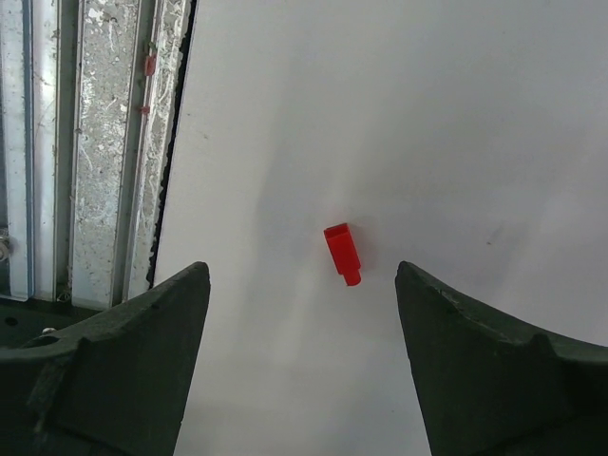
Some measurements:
depth from camera for point (507, 84)
Options: 0.173 m | 0.299 m | 0.517 m | 0.100 m
Answer: 0.173 m
Please tell me the depth of point (543, 240) as seen from the camera.
Options: 0.138 m | 0.212 m
Answer: 0.212 m
Point (9, 182) is how far from the camera?
Options: 0.175 m | 0.369 m
Answer: 0.175 m
Quick one: point (97, 347) or point (178, 425), which is farther out from the camera?
Options: point (178, 425) | point (97, 347)
Answer: point (178, 425)
Point (9, 182) and point (367, 215): distance?
Options: 0.105 m | 0.176 m | 0.295 m
Answer: 0.176 m
From this vantage point, how far off is point (548, 175)?
Options: 0.757 m | 0.194 m | 0.383 m
Answer: 0.194 m
What's the camera's distance to point (367, 215)?
Options: 0.197 m | 0.086 m | 0.057 m | 0.130 m
Answer: 0.197 m
